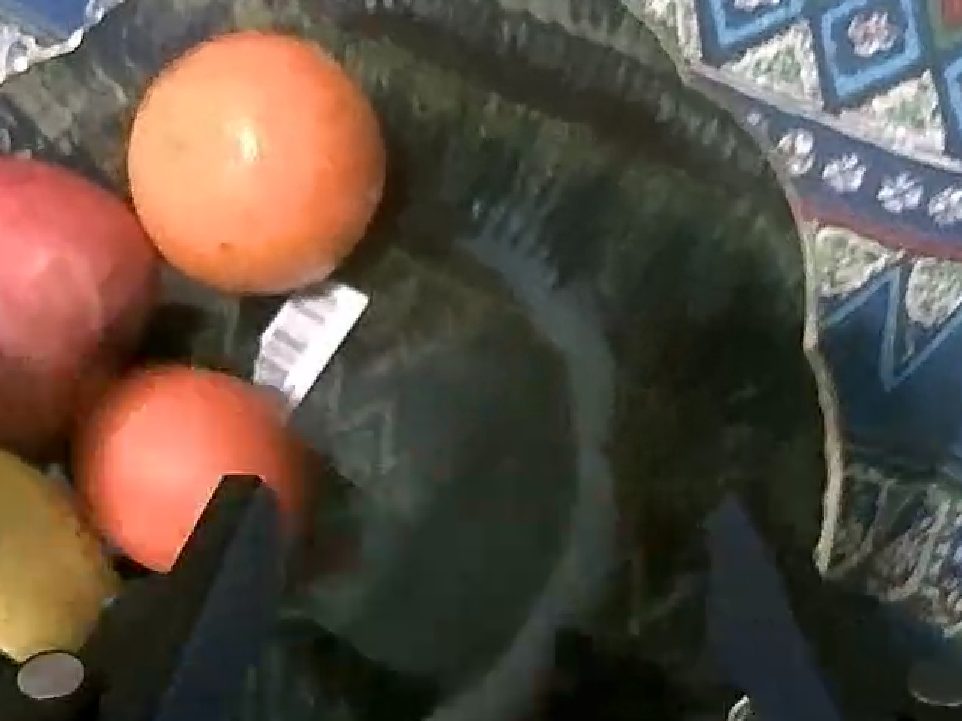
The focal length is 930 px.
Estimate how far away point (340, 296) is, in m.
0.231
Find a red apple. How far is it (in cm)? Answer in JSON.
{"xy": [17, 277], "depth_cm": 18.1}
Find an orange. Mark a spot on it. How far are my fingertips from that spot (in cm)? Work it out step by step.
Where the fingertips would meet: at (498, 524), depth ≈ 12.9 cm
Orange: at (259, 161), depth ≈ 19.8 cm
Forward = object depth − fingertip depth = 19.8 − 12.9 = 6.9 cm
Right of the fingertips ≈ -5.2 cm
Down from the fingertips ≈ -6.0 cm
Distance = √(forward² + right² + down²) = √(6.9² + (-5.2)² + (-6.0)²) = 10.5 cm
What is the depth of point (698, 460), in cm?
17.6
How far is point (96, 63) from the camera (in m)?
0.232
